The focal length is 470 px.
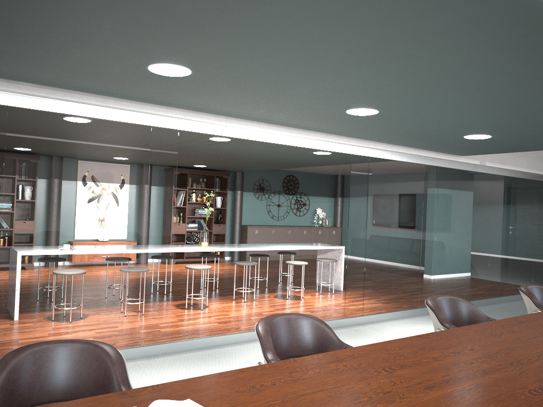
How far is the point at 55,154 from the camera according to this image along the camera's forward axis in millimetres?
3408

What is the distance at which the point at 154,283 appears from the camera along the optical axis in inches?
152

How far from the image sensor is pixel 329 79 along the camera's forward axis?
2791mm

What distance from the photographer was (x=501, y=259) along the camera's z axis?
22.7ft

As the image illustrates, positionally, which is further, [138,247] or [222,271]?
[222,271]

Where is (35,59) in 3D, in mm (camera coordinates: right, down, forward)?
(-1327, -809, 2641)

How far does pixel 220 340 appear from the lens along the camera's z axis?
4.20 metres

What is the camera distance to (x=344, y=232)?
12.8 metres

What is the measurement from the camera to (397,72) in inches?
102

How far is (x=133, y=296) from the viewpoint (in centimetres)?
376

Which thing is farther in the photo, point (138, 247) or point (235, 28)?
point (138, 247)

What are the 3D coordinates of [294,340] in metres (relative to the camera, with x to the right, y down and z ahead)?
(0.10, 0.63, 2.18)

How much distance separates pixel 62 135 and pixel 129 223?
82 cm

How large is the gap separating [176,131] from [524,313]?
16.9 feet

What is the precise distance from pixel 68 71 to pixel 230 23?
1.36m

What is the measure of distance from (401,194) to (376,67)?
330cm

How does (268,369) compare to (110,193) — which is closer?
(268,369)

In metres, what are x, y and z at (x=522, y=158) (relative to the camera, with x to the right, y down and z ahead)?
(3.74, -0.67, 7.03)

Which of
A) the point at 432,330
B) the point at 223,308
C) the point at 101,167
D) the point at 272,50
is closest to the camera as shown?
the point at 272,50

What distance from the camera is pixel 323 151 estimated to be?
20.4 ft

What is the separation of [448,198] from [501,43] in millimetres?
4303

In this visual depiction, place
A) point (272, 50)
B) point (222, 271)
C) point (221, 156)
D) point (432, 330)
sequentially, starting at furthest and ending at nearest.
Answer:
point (222, 271) > point (221, 156) > point (432, 330) > point (272, 50)

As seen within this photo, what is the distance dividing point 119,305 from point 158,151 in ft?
4.16
